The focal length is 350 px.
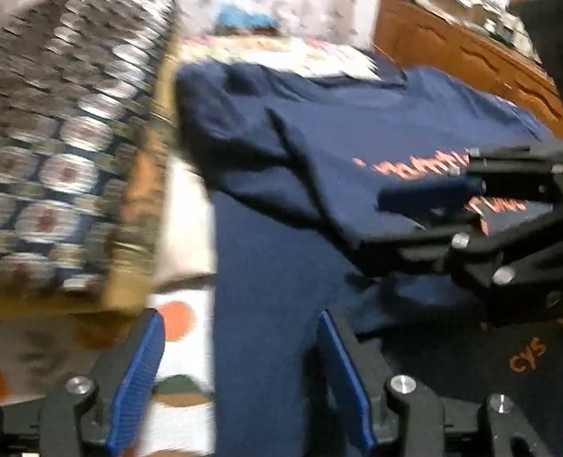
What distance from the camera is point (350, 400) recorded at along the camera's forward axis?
3.11 inches

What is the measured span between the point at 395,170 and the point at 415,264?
118 millimetres

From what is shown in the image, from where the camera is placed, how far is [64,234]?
91 mm

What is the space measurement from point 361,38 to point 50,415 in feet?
8.296

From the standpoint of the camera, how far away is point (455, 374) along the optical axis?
137mm

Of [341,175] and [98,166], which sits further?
[341,175]

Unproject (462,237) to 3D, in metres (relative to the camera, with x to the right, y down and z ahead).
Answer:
(0.071, 0.004, 0.124)

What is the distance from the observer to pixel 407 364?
0.458ft

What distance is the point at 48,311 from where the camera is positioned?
97 millimetres

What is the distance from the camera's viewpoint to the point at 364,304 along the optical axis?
157 millimetres

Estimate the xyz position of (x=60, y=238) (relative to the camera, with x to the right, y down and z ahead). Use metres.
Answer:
(-0.066, 0.003, 0.090)

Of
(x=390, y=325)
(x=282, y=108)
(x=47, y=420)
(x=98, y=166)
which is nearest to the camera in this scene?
(x=47, y=420)

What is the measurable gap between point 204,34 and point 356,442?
216.3cm

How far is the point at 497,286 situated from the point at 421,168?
167 mm

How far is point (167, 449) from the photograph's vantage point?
0.103 metres

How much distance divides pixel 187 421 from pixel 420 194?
0.147 meters

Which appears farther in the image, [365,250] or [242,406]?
[365,250]

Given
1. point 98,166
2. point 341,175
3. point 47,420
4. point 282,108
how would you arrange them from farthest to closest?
1. point 282,108
2. point 341,175
3. point 98,166
4. point 47,420

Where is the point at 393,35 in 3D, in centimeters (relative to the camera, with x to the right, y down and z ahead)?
(75.2, -122.4, 192.3)

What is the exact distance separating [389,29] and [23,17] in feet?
7.452

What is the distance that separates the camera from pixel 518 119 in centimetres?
36.9

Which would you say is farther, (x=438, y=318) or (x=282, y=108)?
(x=282, y=108)

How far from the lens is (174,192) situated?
16.4cm
